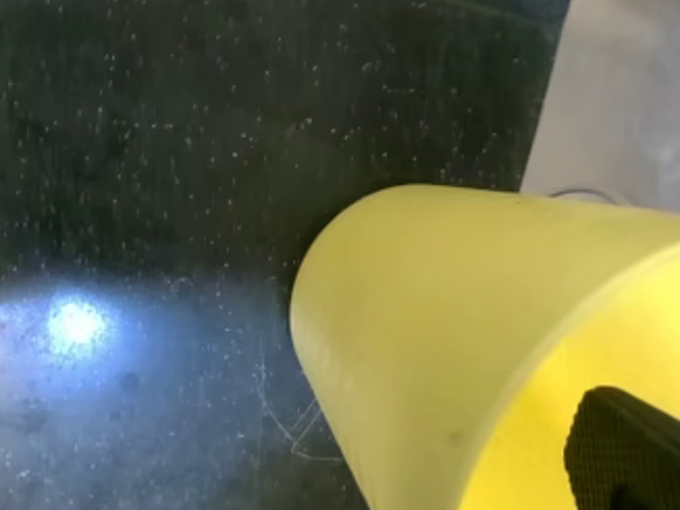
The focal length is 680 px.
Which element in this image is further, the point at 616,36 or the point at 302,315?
the point at 616,36

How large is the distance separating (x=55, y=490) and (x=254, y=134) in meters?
0.092

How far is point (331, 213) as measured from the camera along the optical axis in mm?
158

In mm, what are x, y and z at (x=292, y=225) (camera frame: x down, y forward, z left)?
(-7, 155, 11)

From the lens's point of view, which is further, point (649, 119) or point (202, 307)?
point (649, 119)

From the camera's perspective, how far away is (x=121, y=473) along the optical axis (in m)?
0.152

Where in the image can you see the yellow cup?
(541, 357)

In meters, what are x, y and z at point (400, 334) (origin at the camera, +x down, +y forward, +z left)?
(0.012, 0.110, -0.009)

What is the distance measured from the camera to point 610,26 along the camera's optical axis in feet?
0.596

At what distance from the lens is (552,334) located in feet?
0.285

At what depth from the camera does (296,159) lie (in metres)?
0.150

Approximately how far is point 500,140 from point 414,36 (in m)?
0.036

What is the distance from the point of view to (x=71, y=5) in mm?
120

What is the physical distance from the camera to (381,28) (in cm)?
15.1

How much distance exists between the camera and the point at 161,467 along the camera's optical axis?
0.156m

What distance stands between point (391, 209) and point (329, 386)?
0.130 feet

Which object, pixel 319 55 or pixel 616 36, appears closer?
pixel 319 55

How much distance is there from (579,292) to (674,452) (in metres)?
0.020
